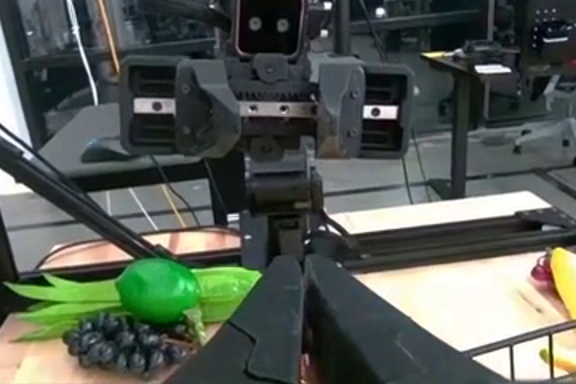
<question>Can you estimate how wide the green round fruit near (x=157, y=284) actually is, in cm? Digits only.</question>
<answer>8.2</answer>
